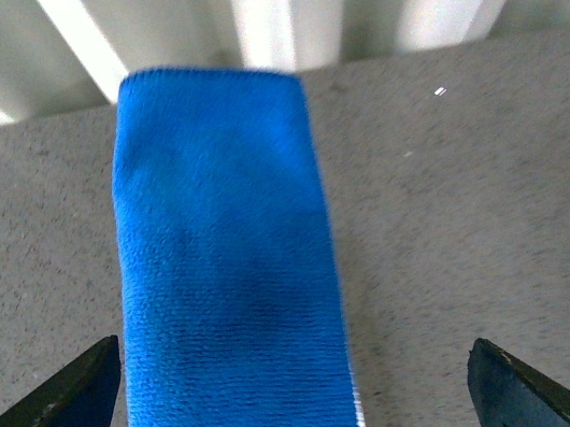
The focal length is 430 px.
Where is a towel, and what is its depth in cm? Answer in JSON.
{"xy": [231, 302], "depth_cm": 17.1}
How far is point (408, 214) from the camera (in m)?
0.344
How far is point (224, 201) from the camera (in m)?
0.185
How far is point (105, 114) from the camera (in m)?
0.413
